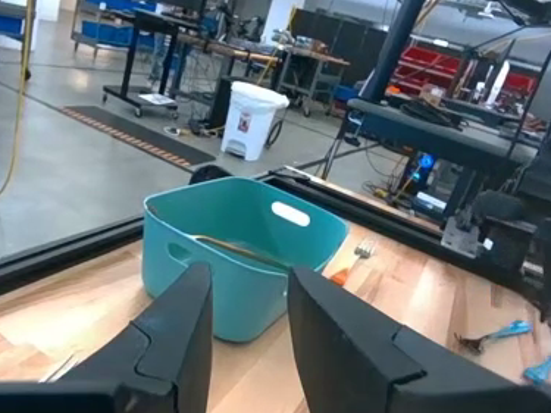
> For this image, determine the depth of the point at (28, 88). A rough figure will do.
464 cm
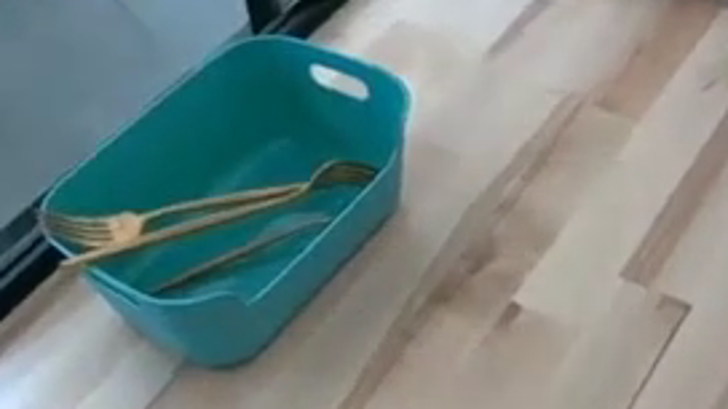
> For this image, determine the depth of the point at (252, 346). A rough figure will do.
48 cm
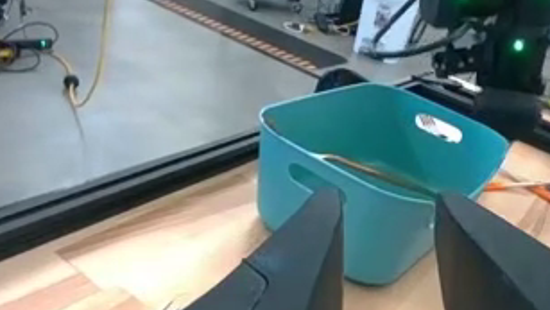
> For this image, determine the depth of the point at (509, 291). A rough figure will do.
7 cm
